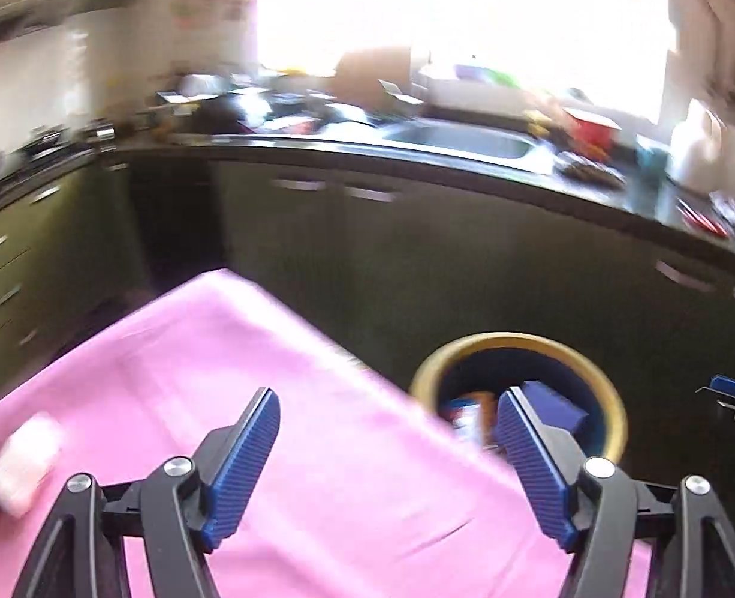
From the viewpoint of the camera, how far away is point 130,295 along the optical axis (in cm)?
156.6

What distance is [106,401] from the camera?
0.910 feet

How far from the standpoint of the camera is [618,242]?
1.652 ft

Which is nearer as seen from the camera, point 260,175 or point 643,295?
point 643,295

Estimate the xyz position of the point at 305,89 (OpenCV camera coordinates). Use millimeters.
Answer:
(-234, -759, 1174)

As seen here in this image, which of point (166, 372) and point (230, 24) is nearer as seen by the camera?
point (166, 372)

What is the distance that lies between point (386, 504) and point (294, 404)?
0.373ft

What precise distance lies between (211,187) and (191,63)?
1007 millimetres

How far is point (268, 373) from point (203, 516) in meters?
0.263

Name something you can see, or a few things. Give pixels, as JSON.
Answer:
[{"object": "pale packet", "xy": [24, 462]}, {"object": "bin", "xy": [518, 381]}]

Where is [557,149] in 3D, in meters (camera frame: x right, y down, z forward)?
(0.474, -0.380, 0.786)

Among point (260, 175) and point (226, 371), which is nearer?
point (226, 371)

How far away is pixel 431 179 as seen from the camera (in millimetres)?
620

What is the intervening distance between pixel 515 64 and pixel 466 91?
0.183 meters

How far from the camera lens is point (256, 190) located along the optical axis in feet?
2.769

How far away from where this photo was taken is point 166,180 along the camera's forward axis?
3.323ft

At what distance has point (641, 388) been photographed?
0.604m

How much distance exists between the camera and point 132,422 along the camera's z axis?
264 mm
